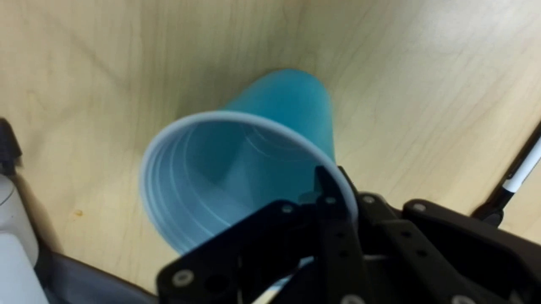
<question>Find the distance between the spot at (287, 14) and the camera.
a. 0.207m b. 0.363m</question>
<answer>a</answer>
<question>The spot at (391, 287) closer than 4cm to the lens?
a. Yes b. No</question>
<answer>b</answer>
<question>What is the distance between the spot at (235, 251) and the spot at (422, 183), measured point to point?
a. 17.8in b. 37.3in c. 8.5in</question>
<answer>c</answer>
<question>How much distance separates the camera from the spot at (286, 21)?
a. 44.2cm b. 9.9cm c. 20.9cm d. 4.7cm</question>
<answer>c</answer>
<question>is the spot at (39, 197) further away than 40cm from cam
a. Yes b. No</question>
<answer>b</answer>
